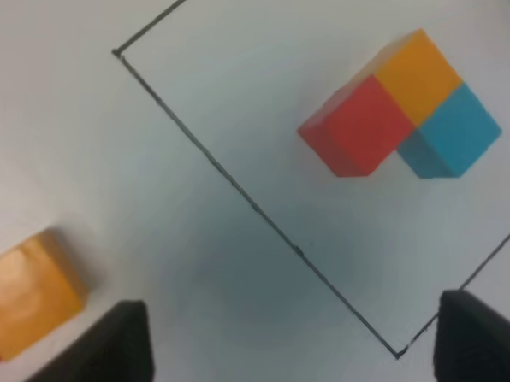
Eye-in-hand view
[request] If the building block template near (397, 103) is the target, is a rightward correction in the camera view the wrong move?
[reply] no
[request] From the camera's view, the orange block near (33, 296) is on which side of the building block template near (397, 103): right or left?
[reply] left
